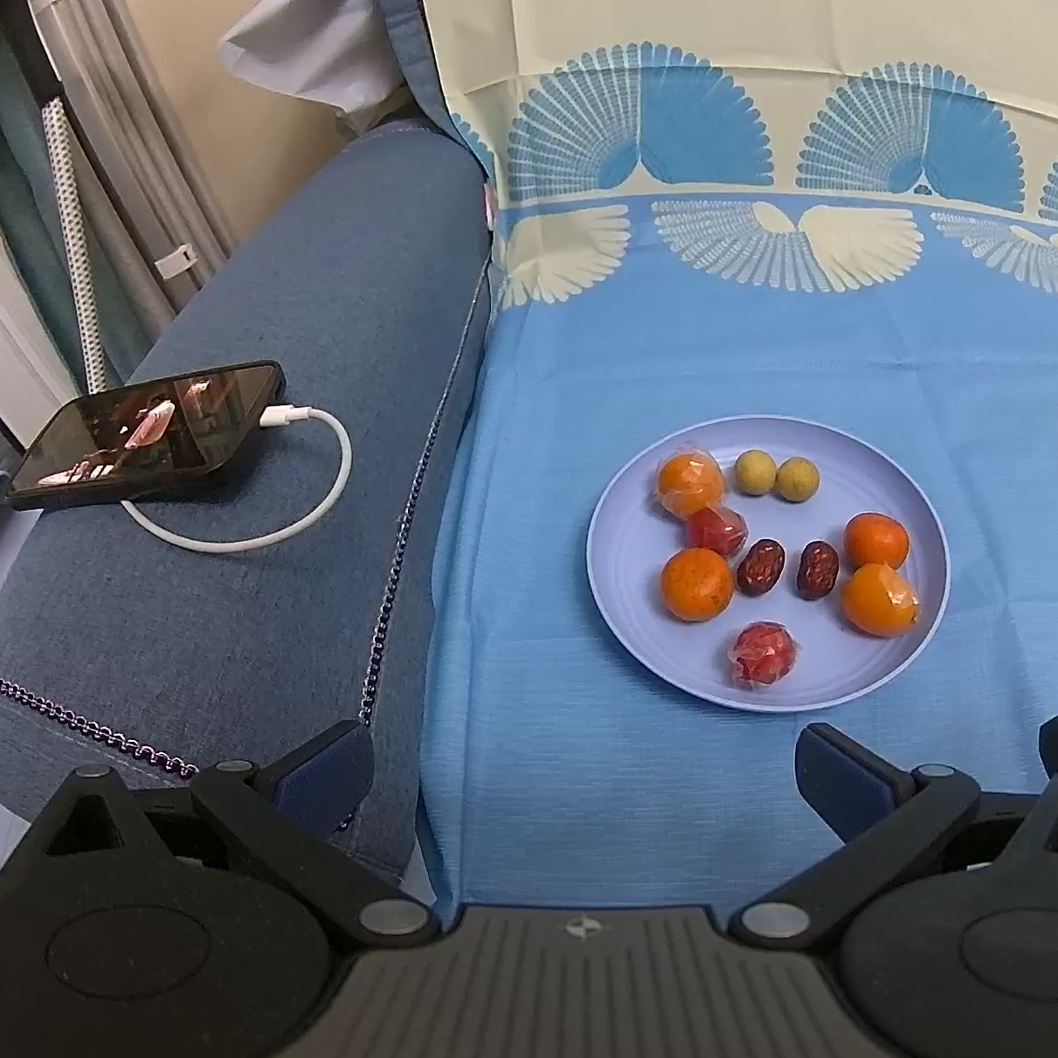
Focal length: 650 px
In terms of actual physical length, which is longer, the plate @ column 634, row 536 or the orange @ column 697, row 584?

The plate.

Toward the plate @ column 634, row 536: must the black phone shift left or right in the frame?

Right.

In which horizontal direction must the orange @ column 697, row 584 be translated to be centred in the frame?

Left.

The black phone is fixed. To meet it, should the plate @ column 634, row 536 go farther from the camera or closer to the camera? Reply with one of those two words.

Closer.

